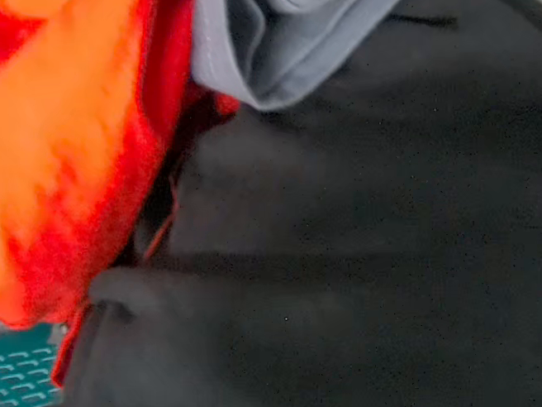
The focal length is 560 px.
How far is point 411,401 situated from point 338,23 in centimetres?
8.6

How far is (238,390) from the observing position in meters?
0.133

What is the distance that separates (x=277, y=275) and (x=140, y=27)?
68 millimetres

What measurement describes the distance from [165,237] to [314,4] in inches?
2.85

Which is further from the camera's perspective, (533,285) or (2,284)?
(2,284)

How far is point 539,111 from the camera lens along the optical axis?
13.9 cm

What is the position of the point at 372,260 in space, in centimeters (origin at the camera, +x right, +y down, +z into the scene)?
(2.5, 1.3, 13.7)

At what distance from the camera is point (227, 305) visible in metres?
0.138

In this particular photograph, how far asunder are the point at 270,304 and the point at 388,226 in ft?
0.109

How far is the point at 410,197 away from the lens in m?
0.138

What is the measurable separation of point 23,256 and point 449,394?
0.111m

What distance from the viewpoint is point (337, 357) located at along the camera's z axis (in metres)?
0.134

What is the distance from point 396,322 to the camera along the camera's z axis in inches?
5.25

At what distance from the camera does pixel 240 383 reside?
0.133 metres

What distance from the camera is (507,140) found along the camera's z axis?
0.453ft

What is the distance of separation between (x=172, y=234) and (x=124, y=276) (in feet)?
0.054

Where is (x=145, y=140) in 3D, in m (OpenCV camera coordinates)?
(-0.033, -0.017, 0.152)

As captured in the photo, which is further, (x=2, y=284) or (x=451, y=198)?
(x=2, y=284)

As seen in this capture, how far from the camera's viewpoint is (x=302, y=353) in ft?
0.439

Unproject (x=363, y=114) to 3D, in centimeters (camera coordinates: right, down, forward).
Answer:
(2.4, -2.2, 14.1)

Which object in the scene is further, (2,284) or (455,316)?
(2,284)
